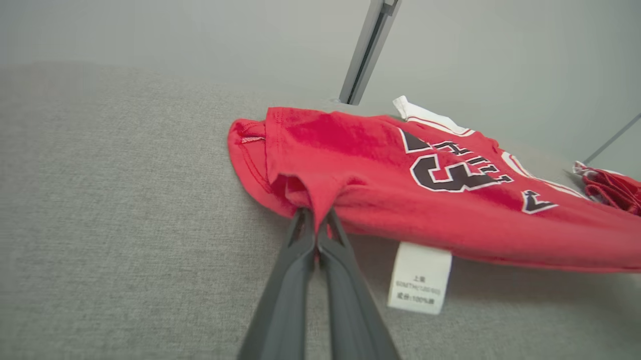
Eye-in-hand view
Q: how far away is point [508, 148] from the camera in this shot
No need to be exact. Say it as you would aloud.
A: Four hundred fifty-five millimetres.
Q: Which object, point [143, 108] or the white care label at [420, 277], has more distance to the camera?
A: Point [143, 108].
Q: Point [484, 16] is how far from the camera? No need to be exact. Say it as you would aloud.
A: Five hundred eighty-two millimetres.
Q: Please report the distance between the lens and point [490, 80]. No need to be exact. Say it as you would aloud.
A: Seven hundred two millimetres.
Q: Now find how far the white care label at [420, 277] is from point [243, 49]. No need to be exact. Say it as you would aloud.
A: Six hundred sixty-eight millimetres.
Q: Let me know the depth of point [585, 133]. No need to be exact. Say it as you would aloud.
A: Eight hundred seventy-seven millimetres.
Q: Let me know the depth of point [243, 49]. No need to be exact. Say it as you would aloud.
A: Six hundred millimetres.
